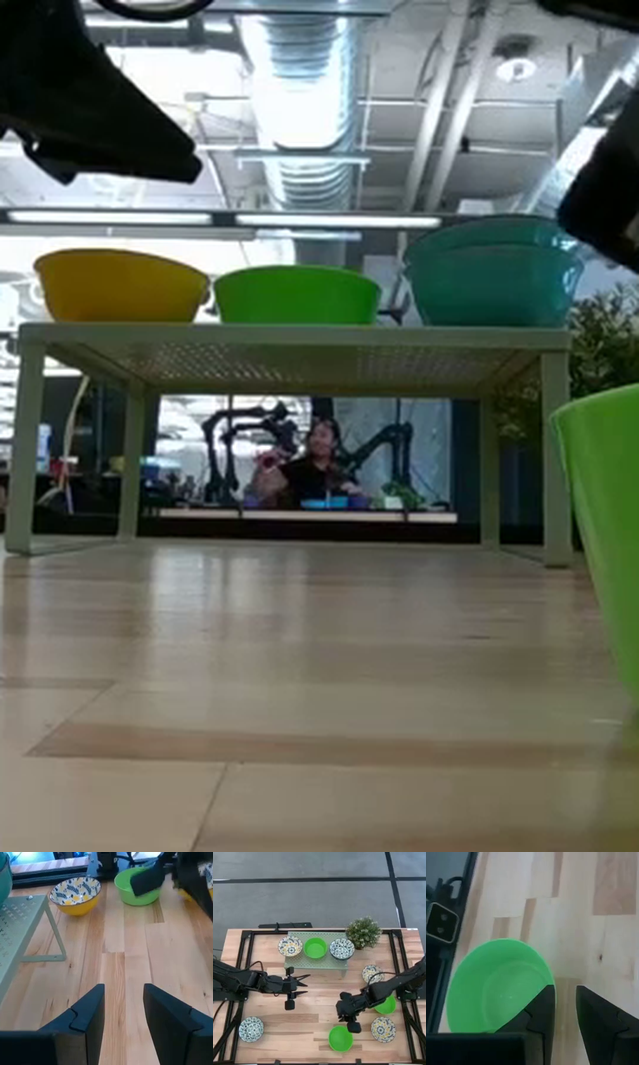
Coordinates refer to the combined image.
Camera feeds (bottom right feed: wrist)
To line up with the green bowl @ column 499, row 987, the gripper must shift left.
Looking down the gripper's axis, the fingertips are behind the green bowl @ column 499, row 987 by 11.2 centimeters.
